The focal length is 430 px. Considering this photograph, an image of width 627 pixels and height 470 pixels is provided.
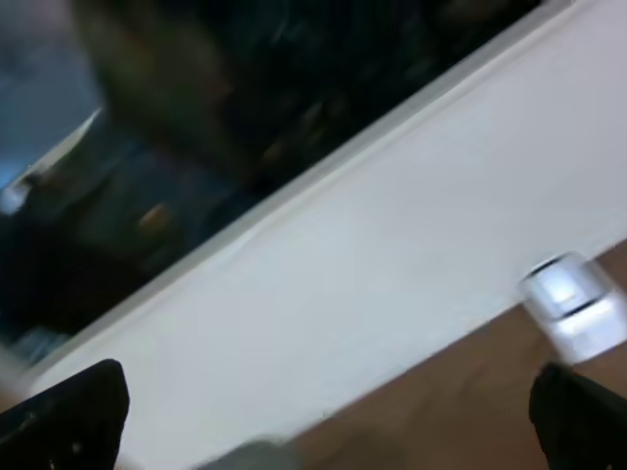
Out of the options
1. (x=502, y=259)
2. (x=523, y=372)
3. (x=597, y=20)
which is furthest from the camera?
(x=502, y=259)

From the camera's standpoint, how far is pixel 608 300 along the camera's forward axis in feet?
1.703

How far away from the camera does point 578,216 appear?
2.048ft

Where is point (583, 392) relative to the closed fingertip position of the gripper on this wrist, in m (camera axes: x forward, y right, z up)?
(-0.019, 0.048, 0.005)

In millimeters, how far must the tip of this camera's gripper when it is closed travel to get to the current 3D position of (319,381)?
669

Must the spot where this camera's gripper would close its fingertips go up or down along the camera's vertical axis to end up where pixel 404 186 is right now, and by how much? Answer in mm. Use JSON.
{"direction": "up", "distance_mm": 102}

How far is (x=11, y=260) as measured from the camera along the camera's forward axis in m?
0.652

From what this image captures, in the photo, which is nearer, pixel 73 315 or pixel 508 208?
pixel 508 208

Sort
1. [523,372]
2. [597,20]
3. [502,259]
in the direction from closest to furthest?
[597,20] < [523,372] < [502,259]

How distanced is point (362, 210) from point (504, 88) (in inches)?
9.61

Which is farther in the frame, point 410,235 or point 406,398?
point 406,398

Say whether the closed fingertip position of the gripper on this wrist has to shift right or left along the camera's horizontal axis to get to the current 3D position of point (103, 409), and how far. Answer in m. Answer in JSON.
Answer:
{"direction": "left", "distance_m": 0.046}

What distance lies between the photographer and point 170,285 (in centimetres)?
63.2

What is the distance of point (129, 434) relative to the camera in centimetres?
74.5

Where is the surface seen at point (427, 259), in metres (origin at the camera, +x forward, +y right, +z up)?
(0.637, 0.173, -0.037)

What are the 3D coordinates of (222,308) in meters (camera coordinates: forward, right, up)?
(0.651, -0.138, -0.112)

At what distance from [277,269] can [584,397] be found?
56.4cm

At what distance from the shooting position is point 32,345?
0.696 meters

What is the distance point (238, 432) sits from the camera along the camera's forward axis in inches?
30.08

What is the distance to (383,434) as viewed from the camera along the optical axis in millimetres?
656

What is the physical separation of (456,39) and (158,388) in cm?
70.4

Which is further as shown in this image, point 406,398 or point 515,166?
point 406,398

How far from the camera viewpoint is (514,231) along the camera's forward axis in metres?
0.627

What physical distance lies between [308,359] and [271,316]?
0.108 m

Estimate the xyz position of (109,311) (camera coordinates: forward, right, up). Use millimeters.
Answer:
(697, -333, -125)

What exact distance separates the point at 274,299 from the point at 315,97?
0.997ft

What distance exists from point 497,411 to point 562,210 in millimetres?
306
